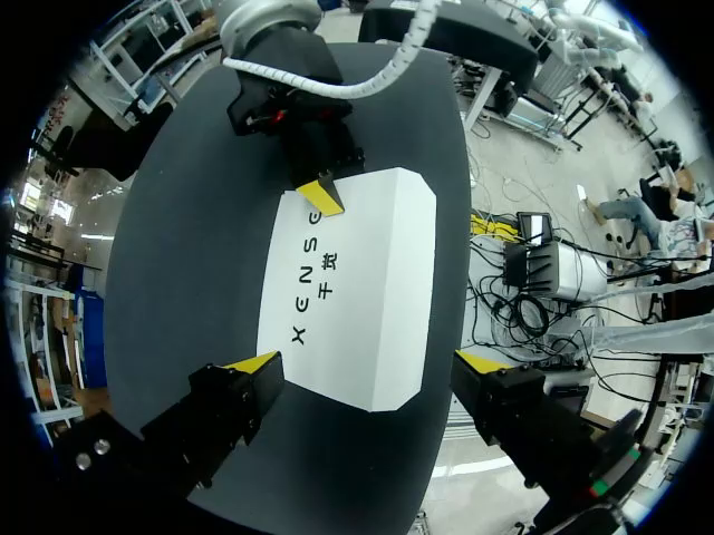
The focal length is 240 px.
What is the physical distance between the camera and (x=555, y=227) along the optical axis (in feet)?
3.54

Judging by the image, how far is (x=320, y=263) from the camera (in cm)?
19.6

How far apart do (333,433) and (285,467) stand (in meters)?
0.10

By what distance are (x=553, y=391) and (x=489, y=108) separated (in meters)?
1.67

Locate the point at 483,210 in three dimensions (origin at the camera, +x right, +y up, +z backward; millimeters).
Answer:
(604, 342, -1084)

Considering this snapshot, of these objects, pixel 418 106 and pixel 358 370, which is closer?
pixel 358 370

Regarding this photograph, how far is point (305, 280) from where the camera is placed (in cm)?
20.1

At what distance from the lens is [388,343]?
0.16 metres

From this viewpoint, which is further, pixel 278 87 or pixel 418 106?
pixel 418 106

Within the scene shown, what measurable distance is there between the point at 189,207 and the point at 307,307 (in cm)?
29.4

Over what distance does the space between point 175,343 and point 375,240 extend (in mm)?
338

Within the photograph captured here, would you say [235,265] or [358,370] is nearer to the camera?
[358,370]

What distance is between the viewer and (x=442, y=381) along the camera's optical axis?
0.25 meters

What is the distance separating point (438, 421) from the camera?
24.4 cm

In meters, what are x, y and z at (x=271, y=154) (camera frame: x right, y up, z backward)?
(-0.145, 0.185, -0.302)

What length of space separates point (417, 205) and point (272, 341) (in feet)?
0.59

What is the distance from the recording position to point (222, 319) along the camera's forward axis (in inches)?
10.50

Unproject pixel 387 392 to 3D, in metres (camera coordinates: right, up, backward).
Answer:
(0.015, -0.085, -0.156)

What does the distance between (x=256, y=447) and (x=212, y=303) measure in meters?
0.21

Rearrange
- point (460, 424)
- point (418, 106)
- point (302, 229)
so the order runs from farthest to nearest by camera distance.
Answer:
point (460, 424), point (418, 106), point (302, 229)

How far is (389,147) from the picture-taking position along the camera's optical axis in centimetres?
30.0

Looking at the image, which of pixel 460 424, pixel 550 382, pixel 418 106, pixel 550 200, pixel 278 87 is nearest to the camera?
pixel 278 87

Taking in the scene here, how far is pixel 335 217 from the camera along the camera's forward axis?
0.20 meters
